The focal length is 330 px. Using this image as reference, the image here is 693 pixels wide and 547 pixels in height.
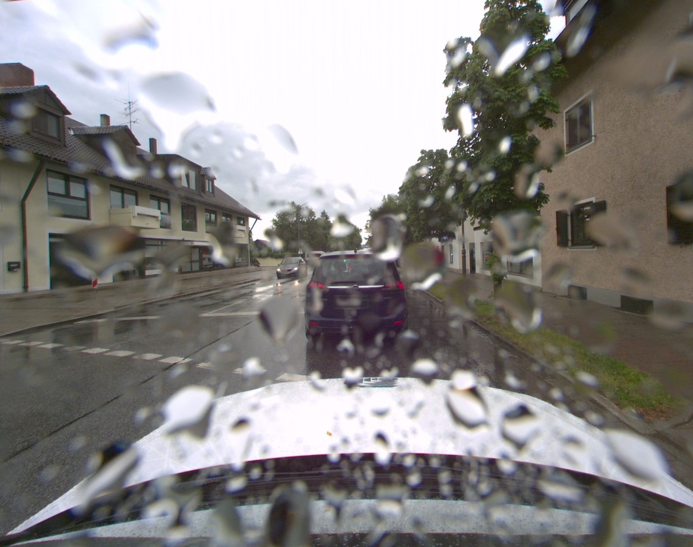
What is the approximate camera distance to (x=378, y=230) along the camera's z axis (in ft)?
176

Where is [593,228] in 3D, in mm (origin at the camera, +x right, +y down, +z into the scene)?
(6647, -1199, 8386)

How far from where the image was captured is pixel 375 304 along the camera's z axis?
5.26 metres

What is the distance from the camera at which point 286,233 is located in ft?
182

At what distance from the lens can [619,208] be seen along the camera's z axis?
7.47m

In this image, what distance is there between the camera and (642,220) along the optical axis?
6.82m

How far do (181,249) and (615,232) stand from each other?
2661cm

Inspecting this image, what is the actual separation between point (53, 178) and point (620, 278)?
22735 mm

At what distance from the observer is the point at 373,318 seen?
5.25 metres

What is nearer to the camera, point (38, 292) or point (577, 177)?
point (577, 177)

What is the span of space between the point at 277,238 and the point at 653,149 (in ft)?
176

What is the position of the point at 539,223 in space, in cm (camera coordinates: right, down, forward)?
(711, -184, 1158)

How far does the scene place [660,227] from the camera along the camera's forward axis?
6365 mm

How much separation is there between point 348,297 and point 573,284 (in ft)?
26.7

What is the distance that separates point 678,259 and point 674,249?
193mm

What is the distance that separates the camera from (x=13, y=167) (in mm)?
14364

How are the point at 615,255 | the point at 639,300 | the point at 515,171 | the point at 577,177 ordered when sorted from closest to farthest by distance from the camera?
the point at 515,171, the point at 639,300, the point at 615,255, the point at 577,177

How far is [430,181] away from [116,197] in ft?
59.7

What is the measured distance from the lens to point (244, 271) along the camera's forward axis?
1329 inches

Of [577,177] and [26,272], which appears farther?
[26,272]

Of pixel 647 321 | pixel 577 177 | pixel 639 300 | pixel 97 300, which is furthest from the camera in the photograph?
pixel 97 300

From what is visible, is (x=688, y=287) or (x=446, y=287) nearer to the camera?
(x=688, y=287)

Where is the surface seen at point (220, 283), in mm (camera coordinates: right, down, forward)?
(-7911, 554, 21461)
